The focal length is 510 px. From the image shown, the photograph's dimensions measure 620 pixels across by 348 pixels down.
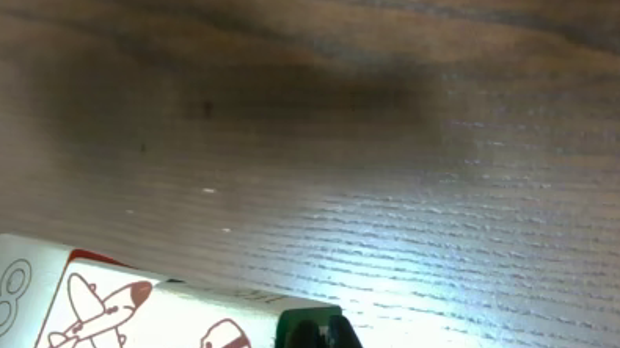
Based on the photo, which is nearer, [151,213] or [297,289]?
[297,289]

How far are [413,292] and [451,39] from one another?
9.1 centimetres

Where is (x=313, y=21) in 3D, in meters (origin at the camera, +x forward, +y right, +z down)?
(0.191, 0.001, -0.057)

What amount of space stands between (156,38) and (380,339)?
6.12 inches

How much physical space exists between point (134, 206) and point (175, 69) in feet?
0.21

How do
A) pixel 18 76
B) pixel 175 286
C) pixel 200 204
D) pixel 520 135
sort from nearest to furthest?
1. pixel 175 286
2. pixel 520 135
3. pixel 200 204
4. pixel 18 76

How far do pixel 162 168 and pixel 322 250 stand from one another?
8.1 centimetres

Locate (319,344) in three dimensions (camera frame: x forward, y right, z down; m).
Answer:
(0.082, 0.002, 0.027)

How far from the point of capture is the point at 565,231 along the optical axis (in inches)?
6.55

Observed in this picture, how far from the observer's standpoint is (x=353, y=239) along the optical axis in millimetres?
195

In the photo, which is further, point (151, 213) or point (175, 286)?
point (151, 213)

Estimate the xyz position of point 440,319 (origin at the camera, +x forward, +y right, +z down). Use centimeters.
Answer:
(18.5, 4.8, 5.3)

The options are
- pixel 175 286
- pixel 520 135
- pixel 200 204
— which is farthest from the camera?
pixel 200 204

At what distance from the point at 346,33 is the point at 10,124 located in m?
0.18

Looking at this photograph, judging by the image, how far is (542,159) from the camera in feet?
0.55

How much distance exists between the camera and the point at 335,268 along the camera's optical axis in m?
0.20

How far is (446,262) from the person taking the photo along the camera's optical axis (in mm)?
182

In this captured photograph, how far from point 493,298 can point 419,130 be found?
0.210 ft

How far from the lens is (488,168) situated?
0.569 feet

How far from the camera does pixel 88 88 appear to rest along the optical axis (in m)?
0.24

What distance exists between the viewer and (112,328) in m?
0.12

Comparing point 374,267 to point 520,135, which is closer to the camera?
point 520,135

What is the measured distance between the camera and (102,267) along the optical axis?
12.9cm
